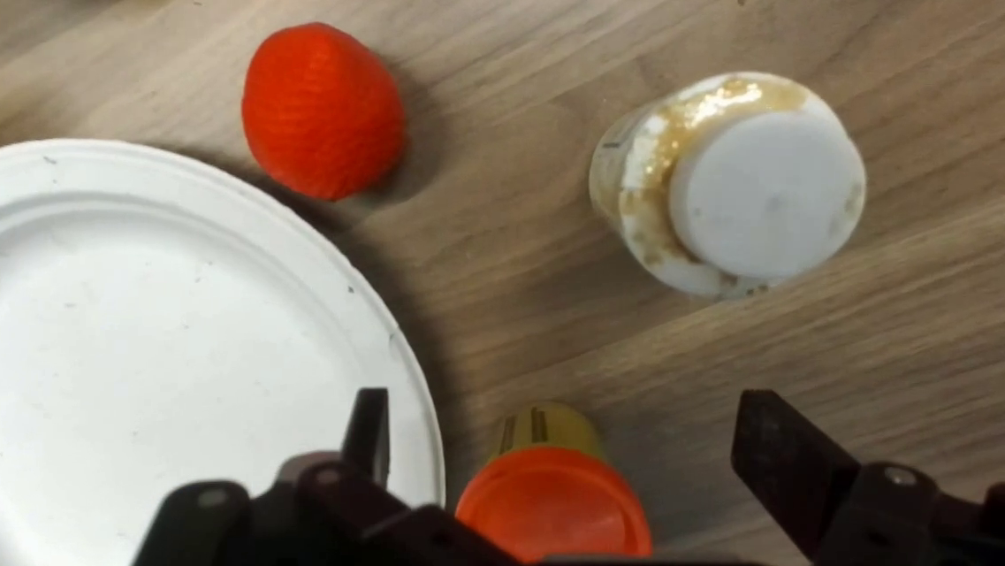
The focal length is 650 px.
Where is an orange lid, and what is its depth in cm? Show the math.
Position in the image: (555, 508)
Edge pixels: (457, 508), (636, 498)
Apparent size = √((636 − 457)² + (508 − 498)²) = 179 px
Physical size ≈ 4.5 cm
Distance = focal length × physical size / apparent size = 650 × 4.5 / 179 = 16.3 cm
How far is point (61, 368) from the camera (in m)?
0.235
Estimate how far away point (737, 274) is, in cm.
10.5
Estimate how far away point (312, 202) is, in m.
0.209
